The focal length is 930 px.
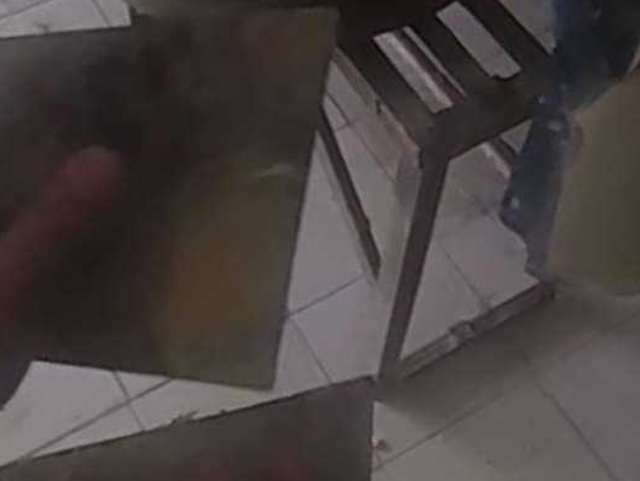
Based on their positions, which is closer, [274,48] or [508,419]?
[274,48]

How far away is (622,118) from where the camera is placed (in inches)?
28.52

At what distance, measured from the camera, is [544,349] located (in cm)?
152.4

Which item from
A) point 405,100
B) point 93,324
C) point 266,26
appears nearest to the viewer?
point 266,26

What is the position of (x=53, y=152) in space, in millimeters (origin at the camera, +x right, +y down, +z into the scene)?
(-79, -26, 279)

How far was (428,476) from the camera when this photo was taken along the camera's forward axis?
4.718ft

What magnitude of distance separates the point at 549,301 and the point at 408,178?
2.162 ft

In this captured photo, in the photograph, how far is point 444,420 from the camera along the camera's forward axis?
1.477m

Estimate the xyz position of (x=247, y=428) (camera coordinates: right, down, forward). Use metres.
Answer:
(-0.024, 0.063, 0.313)

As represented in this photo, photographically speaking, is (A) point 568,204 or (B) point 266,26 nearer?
(B) point 266,26

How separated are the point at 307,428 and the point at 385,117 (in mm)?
716

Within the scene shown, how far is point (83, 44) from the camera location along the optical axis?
0.267 metres

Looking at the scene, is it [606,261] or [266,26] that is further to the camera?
[606,261]

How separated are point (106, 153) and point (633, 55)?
0.511 metres

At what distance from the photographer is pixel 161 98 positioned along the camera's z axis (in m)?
0.279

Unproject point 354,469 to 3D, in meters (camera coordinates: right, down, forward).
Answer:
(0.013, 0.082, 0.337)

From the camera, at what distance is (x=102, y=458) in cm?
27.6

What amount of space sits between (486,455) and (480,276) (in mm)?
308

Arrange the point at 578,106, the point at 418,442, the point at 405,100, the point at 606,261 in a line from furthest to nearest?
the point at 418,442 → the point at 405,100 → the point at 606,261 → the point at 578,106

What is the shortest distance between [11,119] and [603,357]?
1.387 meters

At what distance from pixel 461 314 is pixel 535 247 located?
82.3 cm

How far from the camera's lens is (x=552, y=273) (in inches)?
31.38

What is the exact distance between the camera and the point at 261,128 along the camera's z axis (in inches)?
11.39
